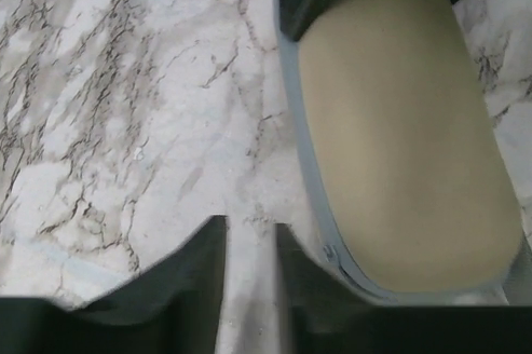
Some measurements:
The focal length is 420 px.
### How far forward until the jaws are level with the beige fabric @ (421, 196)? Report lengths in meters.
0.007m

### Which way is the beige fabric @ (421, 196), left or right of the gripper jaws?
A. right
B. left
A. right

